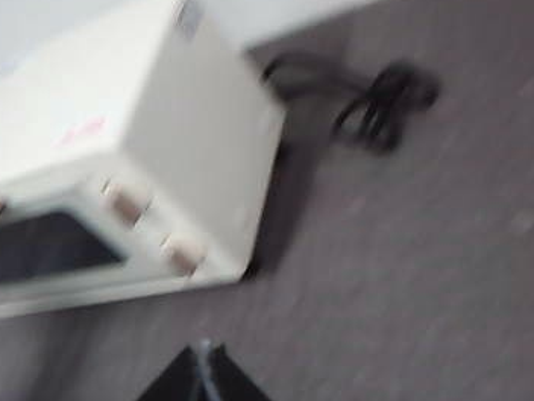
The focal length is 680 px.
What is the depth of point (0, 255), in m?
0.660
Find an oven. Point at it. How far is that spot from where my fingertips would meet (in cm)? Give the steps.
Where the fingertips would meet: at (207, 362), depth ≈ 13.4 cm
Oven: at (91, 157), depth ≈ 49.0 cm
Ahead = object depth - fingertip depth = 49.0 - 13.4 = 35.6 cm
Right of the fingertips ≈ -8.3 cm
Down from the fingertips ≈ -7.8 cm
Total distance = √(ahead² + right² + down²) = √(35.6² + (-8.3)² + (-7.8)²) = 37.4 cm
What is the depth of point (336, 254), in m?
0.580
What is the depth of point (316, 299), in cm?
56.2
